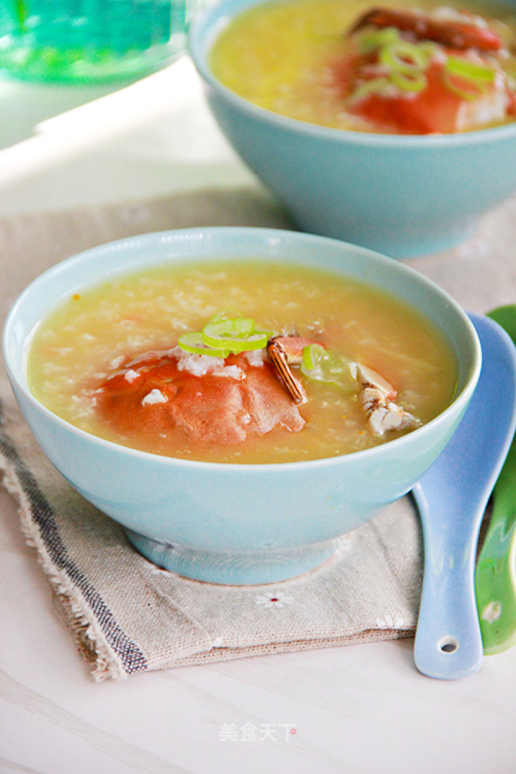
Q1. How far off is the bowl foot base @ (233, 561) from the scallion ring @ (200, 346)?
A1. approx. 2.3 inches

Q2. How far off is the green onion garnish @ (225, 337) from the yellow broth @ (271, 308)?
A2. approx. 1.6 inches

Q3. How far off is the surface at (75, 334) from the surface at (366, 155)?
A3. approx. 5.4 inches

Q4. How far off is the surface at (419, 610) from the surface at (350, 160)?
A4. approx. 7.1 inches

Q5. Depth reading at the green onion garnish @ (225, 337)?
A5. approx. 14.7 inches

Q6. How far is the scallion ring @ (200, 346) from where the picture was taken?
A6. approx. 14.7 inches

